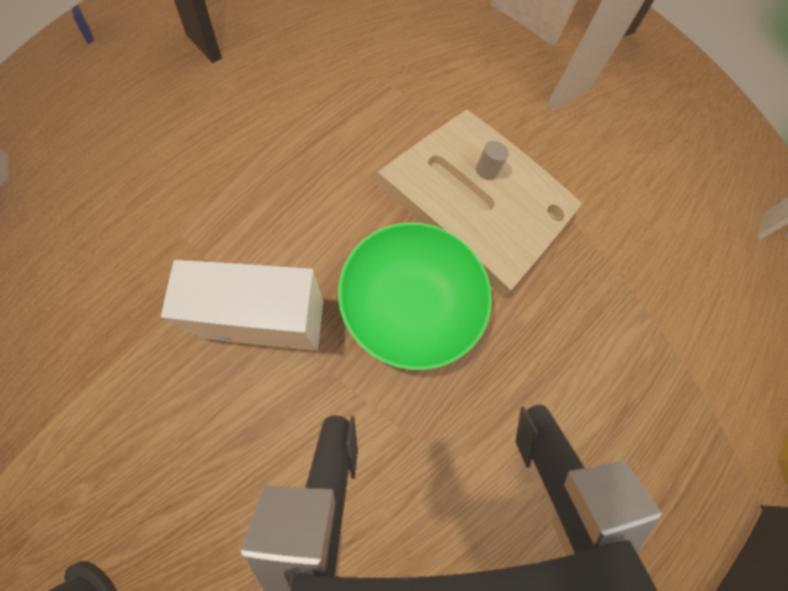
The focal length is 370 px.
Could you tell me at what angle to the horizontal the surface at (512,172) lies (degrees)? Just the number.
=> 0
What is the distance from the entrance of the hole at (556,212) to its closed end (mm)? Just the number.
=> 20
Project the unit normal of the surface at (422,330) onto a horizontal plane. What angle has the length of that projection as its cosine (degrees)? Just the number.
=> 86
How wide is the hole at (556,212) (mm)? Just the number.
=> 26
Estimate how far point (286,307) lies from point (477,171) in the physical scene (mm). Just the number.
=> 300
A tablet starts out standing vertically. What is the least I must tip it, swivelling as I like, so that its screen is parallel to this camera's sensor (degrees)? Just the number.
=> 71
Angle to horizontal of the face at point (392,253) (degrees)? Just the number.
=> 44
